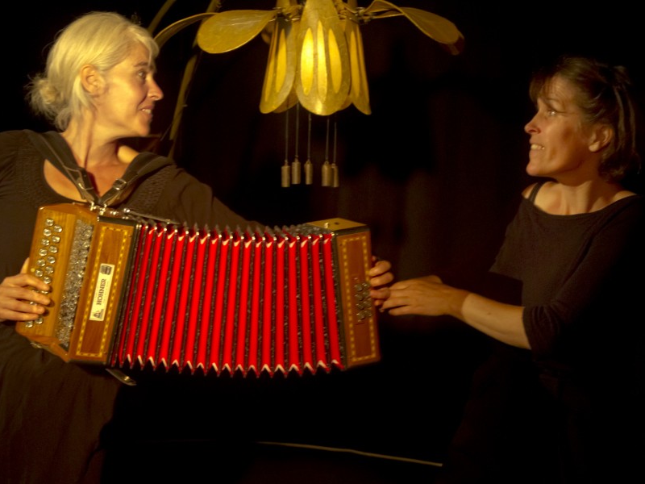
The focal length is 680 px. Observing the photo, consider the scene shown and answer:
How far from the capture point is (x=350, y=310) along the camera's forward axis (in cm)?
194

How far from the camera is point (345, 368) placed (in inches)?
76.8

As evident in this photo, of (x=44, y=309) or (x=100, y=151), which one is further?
(x=100, y=151)

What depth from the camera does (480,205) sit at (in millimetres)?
2799

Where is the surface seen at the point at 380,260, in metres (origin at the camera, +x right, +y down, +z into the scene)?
(0.17, 0.06, 1.99)

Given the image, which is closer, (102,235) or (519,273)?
(102,235)

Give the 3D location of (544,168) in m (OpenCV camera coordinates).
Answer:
(0.66, -0.22, 2.05)

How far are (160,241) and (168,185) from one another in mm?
310

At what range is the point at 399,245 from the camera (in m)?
2.92

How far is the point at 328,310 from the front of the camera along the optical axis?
196 centimetres

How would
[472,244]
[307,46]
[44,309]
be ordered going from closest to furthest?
1. [44,309]
2. [307,46]
3. [472,244]

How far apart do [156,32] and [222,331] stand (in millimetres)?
1600

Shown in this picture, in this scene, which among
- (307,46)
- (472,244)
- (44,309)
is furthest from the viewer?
(472,244)

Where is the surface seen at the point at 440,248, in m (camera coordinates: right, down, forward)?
(0.49, 0.03, 2.87)

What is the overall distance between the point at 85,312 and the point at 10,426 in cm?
45

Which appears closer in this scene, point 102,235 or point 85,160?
point 102,235

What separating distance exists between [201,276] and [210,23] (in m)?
0.81

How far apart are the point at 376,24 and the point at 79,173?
1448mm

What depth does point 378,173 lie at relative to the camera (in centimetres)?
290

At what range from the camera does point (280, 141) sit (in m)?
3.02

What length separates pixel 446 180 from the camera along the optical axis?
111 inches

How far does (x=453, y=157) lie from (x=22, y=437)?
6.13ft

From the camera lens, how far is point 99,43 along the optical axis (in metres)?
2.04
